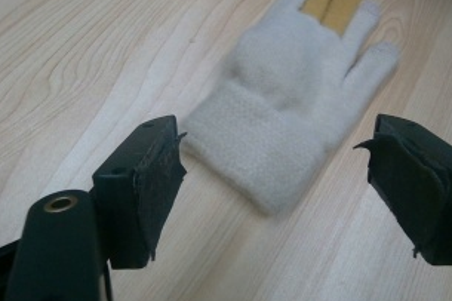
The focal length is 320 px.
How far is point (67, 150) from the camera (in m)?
0.180
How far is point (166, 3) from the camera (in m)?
0.238
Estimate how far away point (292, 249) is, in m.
0.176
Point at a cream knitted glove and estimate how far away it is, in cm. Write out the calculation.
Position in the image: (279, 113)
Endpoints: (237, 46), (348, 128)
Size in pixels = √((348 − 237)² + (128 − 46)²) = 138 px
True size ≈ 9.0 cm
Distance from the camera = focal length × true size / size in pixels = 320 × 9.0 / 138 = 20.9 cm
